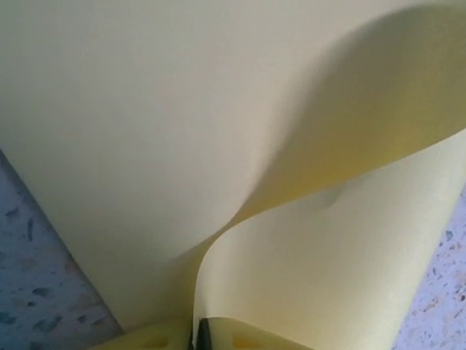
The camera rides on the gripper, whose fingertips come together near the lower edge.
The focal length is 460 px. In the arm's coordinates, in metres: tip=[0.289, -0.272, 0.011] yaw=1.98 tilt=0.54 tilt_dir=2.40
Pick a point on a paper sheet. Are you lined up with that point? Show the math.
Paper sheet: pixel (238, 86)
Spot straight below the gripper: (197, 336)
Offset right in the picture ≈ 0.008 m
Offset up in the picture ≈ 0.050 m
Picture right, in the arm's axes = (cos(yaw), sin(yaw)) = (cos(1.98), sin(1.98)) = (-0.398, 0.917)
Picture up, in the arm's axes = (-sin(yaw), cos(yaw)) = (-0.917, -0.398)
Move = offset right × picture right + offset up × picture up = 0.008 × (-0.398, 0.917) + 0.050 × (-0.917, -0.398) = (-0.049, -0.013) m
Goal = tip + move = (0.289, -0.272) + (-0.049, -0.013) = (0.240, -0.285) m
Length of the move = √((-0.049)² + (-0.013)²) = 0.051 m
Lined up (within 0.02 m)? 0.051 ≥ 0.02, so no
